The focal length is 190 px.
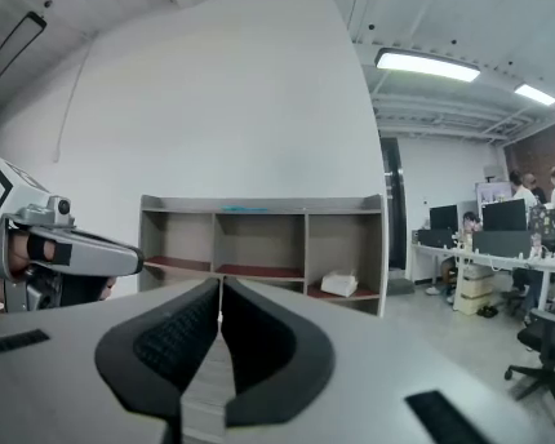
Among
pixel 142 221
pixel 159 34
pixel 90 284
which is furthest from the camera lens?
pixel 159 34

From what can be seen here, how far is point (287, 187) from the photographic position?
2.518 feet

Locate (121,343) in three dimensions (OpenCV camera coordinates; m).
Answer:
(-0.042, 0.038, 0.042)

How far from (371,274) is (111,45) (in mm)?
2150

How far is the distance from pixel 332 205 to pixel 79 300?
0.76m

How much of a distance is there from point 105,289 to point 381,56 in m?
1.98

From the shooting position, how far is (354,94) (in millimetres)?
765

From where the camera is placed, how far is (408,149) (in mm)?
3557

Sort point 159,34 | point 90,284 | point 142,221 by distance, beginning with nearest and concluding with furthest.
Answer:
point 90,284, point 142,221, point 159,34

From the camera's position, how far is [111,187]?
755 millimetres

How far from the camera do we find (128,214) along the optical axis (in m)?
0.76

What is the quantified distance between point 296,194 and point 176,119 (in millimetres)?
661

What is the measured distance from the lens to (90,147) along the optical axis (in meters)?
0.75

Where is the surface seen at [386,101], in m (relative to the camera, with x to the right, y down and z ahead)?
(1.595, -1.556, 2.314)

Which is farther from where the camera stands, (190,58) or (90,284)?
(190,58)

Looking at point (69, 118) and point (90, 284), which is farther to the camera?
point (69, 118)

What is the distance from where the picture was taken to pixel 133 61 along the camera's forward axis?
74.0cm

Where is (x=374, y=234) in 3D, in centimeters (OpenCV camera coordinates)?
(34.4, 5.0, 69.5)

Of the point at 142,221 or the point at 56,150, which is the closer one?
the point at 142,221

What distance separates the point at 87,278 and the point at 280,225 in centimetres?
66.0

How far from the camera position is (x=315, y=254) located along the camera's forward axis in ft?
2.54

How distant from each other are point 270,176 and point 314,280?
44.1cm

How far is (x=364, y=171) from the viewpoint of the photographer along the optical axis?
77.2cm
